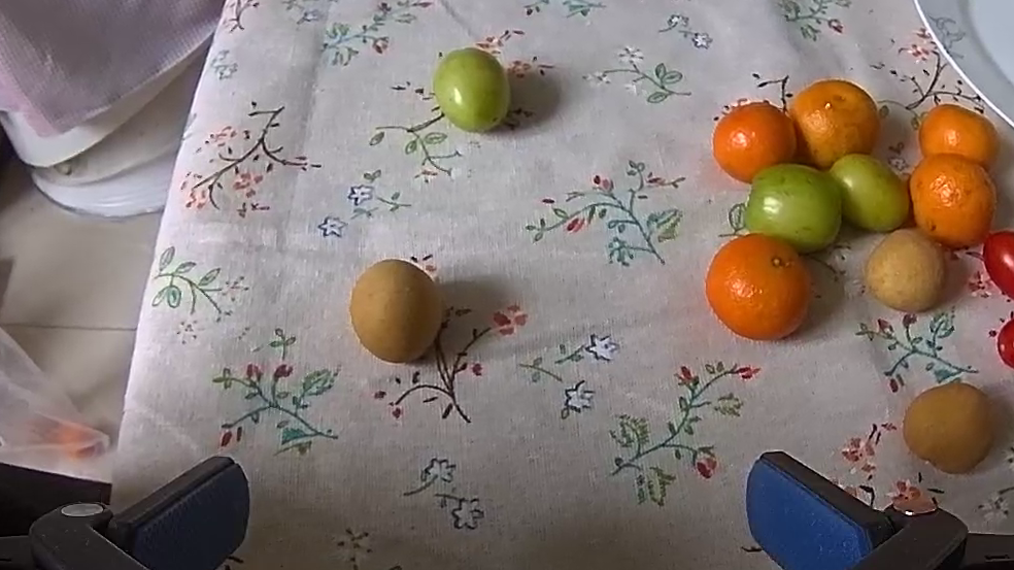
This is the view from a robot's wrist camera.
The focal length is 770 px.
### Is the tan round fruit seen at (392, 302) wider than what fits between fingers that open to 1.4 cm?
Yes

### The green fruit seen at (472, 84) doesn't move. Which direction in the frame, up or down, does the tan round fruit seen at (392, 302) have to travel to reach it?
up

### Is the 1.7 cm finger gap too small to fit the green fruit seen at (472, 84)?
Yes

